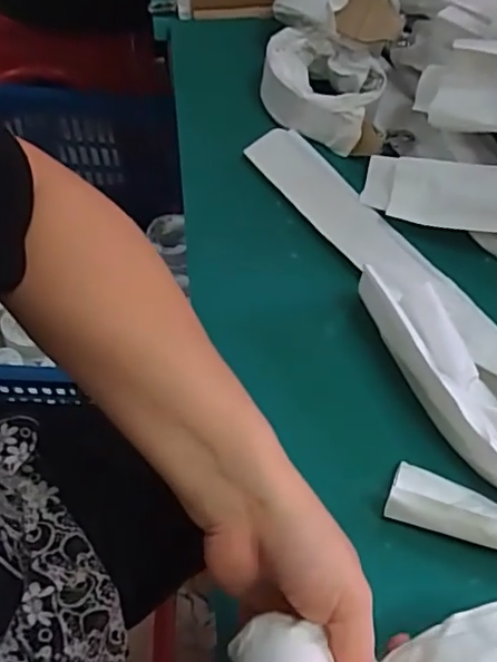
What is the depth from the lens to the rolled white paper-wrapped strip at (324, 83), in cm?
54.6
